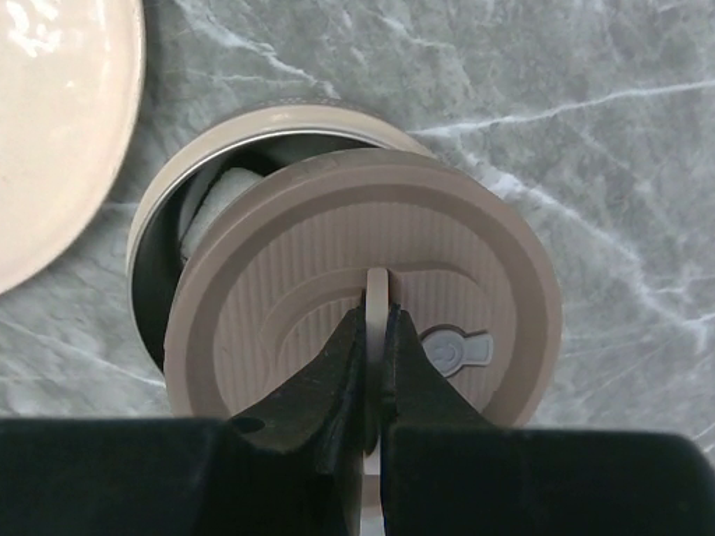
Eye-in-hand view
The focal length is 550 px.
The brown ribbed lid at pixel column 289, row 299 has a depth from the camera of 15 cm.
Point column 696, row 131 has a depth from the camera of 22 cm.
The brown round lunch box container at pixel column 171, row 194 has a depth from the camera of 16 cm.
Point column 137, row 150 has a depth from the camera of 20 cm.
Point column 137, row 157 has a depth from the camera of 21 cm.
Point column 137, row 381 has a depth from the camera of 25 cm.
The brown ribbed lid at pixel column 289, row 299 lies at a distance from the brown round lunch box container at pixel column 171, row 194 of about 5 cm.
